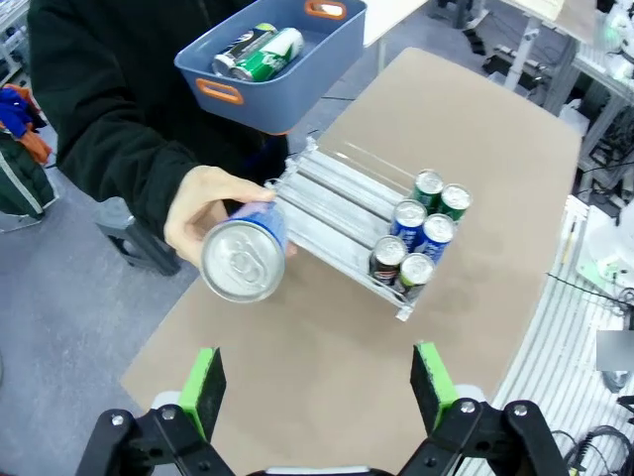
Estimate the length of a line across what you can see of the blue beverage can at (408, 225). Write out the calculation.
Real size ≈ 5.0 cm
Endpoints: (392, 222), (422, 228)
Size in the image = √((422 − 392)² + (228 − 222)²) = 31 px
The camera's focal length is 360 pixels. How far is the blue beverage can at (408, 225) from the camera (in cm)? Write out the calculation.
Distance from the camera = focal length × real size ÷ size in the image = 360 × 5.0 ÷ 31 = 58.1 cm
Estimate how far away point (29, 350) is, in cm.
146.5
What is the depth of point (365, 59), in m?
2.277
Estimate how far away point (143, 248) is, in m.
1.418
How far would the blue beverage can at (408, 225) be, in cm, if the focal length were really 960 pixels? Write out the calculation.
Distance from the camera = focal length × real size ÷ size in the image = 960 × 5.0 ÷ 31 = 154.8 cm
